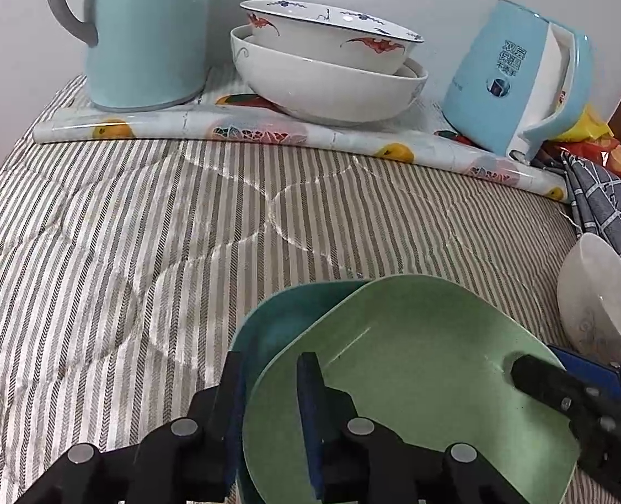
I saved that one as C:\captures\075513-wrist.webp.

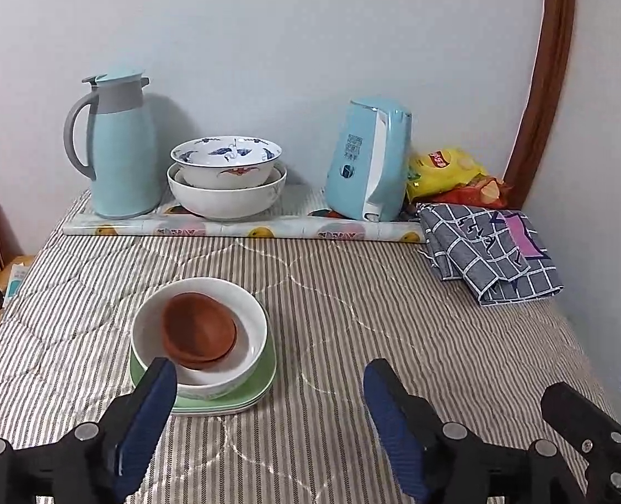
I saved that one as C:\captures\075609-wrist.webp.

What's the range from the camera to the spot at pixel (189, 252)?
About 467 millimeters.
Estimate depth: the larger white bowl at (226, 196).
About 463 millimeters.
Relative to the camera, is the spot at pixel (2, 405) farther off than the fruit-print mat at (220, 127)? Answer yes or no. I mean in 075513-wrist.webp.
No.
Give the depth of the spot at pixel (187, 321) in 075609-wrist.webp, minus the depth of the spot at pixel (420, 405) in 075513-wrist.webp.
145 millimeters.
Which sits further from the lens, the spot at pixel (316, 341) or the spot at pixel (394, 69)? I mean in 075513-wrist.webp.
The spot at pixel (394, 69).
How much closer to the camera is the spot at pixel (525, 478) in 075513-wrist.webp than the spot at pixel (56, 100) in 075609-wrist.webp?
356 millimeters.
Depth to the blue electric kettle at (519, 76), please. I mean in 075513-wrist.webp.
About 294 millimeters.
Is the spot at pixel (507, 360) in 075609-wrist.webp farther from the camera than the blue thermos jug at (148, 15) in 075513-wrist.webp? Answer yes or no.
Yes.
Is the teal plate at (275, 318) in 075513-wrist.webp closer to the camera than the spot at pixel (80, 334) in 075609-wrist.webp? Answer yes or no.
Yes.
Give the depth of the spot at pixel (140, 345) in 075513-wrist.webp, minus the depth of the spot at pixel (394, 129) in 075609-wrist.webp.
-301 millimeters.
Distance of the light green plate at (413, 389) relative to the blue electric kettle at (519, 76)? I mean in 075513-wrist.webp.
About 357 millimeters.
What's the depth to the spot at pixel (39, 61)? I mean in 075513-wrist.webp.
About 293 millimeters.
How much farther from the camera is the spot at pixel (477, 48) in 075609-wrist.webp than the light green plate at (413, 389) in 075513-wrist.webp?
405 millimeters.
